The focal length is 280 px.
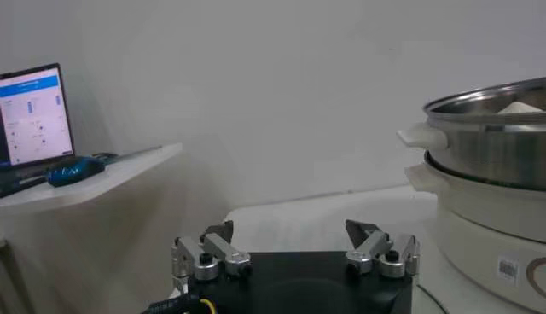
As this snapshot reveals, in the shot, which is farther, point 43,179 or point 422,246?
point 43,179

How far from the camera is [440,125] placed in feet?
1.093

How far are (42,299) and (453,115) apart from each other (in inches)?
53.98

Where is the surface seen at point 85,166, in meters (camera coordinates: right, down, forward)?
(-0.305, 0.012, 0.446)

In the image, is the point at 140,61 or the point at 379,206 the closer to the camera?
the point at 379,206

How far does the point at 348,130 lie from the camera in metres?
0.683

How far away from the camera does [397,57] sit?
0.628m

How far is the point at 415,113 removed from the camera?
650 millimetres

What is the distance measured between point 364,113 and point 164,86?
515 millimetres

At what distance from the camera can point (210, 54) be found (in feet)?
2.269

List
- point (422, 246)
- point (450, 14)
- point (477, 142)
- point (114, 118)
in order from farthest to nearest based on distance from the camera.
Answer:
point (114, 118) > point (450, 14) > point (422, 246) > point (477, 142)

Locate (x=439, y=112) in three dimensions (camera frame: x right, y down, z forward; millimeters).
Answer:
(253, -73, 429)

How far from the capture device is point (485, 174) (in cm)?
29.0

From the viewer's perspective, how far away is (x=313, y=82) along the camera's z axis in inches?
26.35

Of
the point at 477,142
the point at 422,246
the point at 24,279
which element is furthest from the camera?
the point at 24,279

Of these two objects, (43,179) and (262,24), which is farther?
(262,24)

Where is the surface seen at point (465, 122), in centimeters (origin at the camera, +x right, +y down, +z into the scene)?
(20.1, -3.9, 29.4)

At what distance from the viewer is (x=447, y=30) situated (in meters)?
0.599

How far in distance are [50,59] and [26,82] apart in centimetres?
10.5

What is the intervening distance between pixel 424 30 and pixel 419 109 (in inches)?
6.74

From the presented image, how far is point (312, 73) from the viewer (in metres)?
0.665

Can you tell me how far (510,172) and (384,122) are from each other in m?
0.412

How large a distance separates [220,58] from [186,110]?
0.163 m
